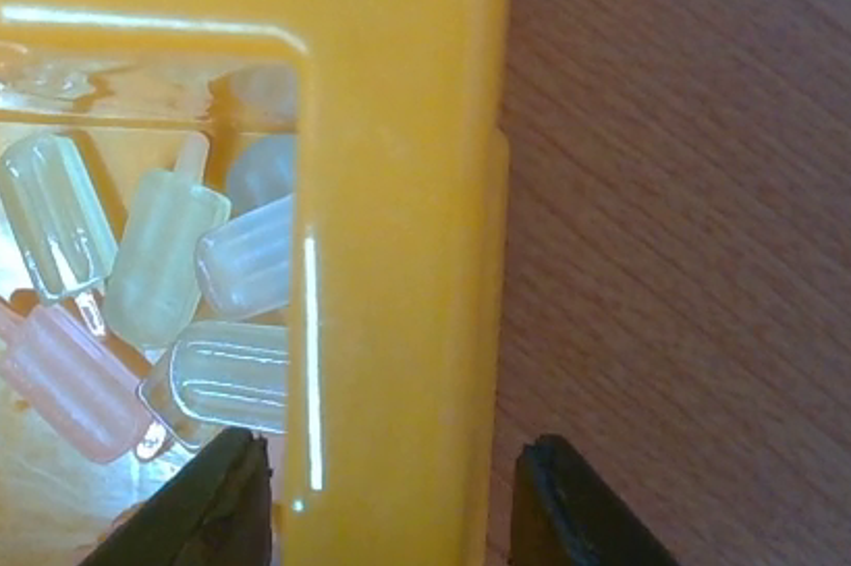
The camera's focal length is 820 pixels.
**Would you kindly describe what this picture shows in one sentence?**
A gripper is positioned over the edge of a yellow-orange container holding several small translucent popsicle-shaped pieces, on a brown wood-look surface.

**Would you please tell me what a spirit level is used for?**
A spirit level is used to check whether a surface is perfectly horizontal or vertical.

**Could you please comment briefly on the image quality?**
Slightly soft and grainy

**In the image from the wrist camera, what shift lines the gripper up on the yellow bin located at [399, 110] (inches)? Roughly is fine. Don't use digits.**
Zero inches right and two inches up

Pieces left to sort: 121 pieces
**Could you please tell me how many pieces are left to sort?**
There are 121 pieces left to sort.

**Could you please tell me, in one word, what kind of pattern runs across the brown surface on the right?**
Woodgrain

